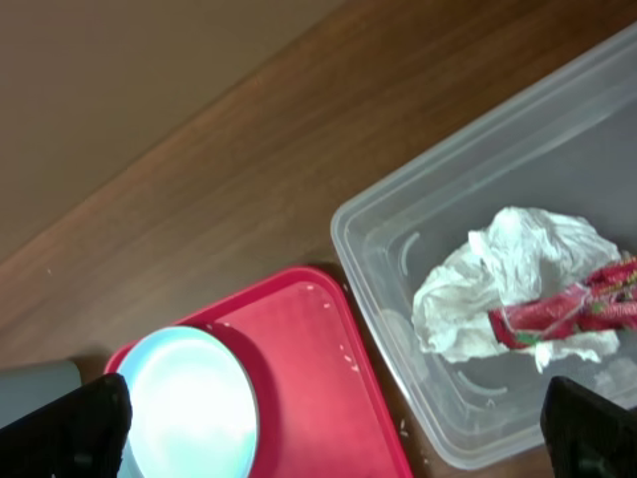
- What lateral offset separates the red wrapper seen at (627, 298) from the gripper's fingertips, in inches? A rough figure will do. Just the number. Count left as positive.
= -8
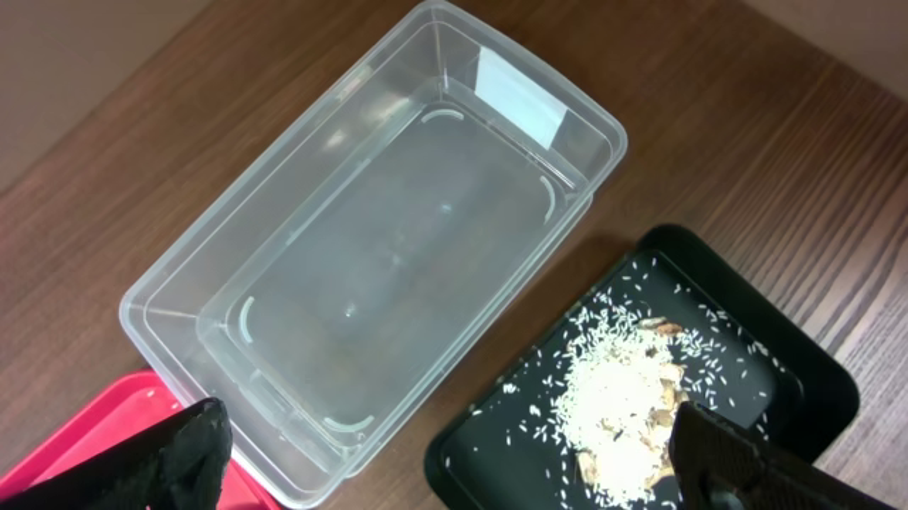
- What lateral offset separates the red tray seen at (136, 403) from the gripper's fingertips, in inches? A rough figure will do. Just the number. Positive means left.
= 10
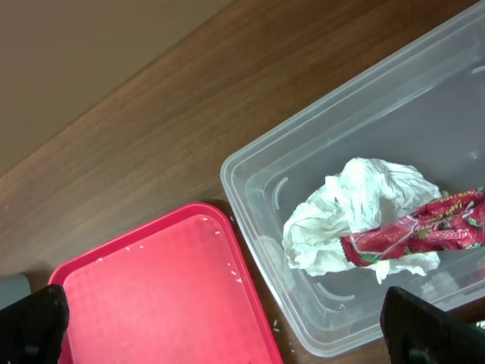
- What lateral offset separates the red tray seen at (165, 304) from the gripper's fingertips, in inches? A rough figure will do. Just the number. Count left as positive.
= 3
